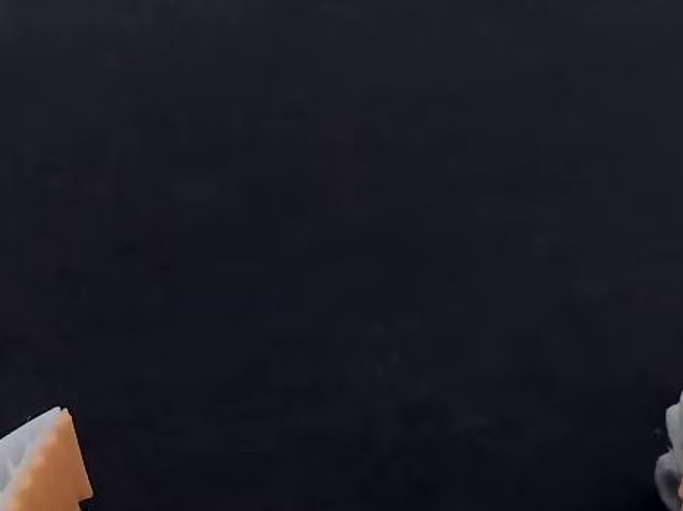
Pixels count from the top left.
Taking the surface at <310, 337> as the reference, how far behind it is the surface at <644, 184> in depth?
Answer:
About 1.9 in.
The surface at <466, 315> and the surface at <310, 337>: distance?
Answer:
About 2.0 in.
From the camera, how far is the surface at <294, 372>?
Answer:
About 9.4 in.
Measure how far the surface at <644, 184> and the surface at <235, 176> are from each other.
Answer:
About 6.2 in.
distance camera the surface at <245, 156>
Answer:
About 11.8 in.
